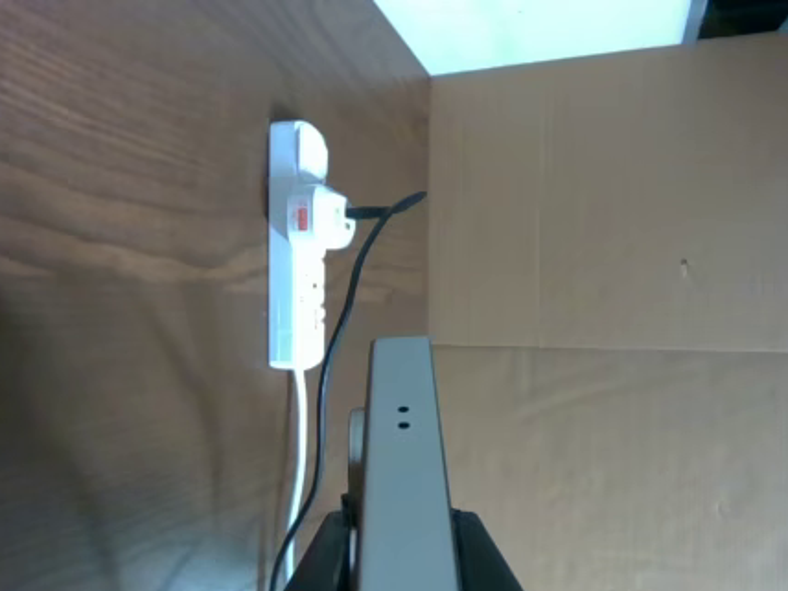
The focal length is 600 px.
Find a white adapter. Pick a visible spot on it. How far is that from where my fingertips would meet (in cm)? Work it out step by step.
Where the fingertips would meet: at (420, 544), depth ≈ 9.5 cm
White adapter: at (313, 229), depth ≈ 47.1 cm
Forward = object depth - fingertip depth = 47.1 - 9.5 = 37.6 cm
Right of the fingertips ≈ -8.7 cm
Down from the fingertips ≈ -11.5 cm
Total distance = √(forward² + right² + down²) = √(37.6² + (-8.7)² + (-11.5)²) = 40.3 cm
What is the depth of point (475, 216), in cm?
87.3
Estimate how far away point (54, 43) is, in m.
0.301
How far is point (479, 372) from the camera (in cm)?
87.3
